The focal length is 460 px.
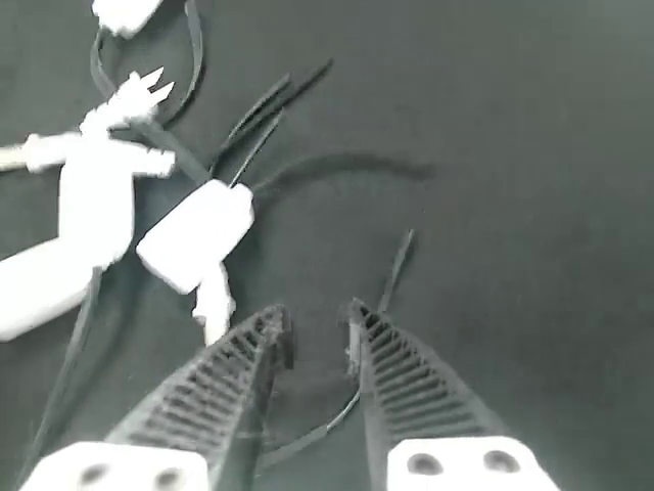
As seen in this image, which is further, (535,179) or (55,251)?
(535,179)

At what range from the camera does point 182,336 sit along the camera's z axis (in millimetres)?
231

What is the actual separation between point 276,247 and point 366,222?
0.168ft

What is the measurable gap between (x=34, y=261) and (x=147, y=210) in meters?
0.057

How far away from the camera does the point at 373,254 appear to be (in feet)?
0.824

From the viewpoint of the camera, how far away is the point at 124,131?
258 mm

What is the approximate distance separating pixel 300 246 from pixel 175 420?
6.58 inches

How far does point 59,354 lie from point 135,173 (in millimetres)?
95

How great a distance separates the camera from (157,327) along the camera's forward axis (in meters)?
0.231

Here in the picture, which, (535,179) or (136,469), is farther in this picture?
(535,179)

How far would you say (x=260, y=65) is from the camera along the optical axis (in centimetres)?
27.8

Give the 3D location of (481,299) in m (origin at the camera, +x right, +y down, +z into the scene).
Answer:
(0.086, 0.032, 0.250)

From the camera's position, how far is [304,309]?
24.0 cm

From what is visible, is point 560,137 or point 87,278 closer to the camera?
point 87,278

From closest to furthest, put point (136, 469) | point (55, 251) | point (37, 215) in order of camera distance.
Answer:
point (136, 469)
point (55, 251)
point (37, 215)

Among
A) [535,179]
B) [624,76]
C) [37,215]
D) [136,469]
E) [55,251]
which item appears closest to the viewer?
[136,469]

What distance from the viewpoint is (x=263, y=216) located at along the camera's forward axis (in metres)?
0.252

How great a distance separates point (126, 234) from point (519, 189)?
0.216 metres

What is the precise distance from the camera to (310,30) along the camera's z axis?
0.945 feet

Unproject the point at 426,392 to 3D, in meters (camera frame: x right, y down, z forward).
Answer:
(0.021, 0.030, 0.092)

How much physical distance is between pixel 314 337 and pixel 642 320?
0.180m

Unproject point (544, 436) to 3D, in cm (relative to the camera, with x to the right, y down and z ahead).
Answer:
(11.2, 9.9, 23.4)

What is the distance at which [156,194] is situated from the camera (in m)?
0.250
